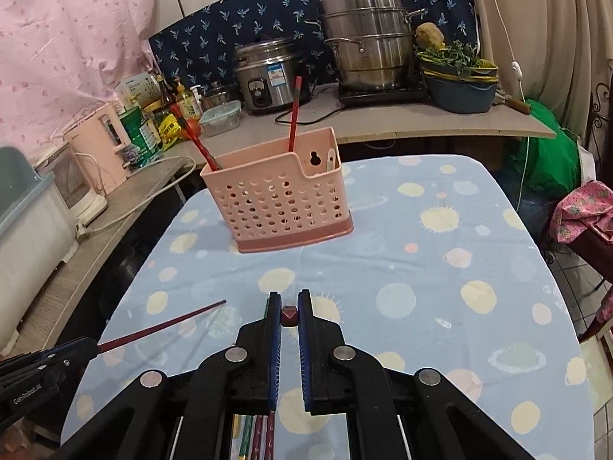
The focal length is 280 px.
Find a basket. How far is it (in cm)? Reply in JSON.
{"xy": [277, 198], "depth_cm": 36.5}
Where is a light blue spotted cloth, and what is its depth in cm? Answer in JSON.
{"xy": [439, 278], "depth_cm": 29.5}
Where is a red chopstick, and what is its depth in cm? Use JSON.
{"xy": [297, 89], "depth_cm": 34.3}
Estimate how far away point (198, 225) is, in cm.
54.0
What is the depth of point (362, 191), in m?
0.47
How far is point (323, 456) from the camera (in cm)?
18.8
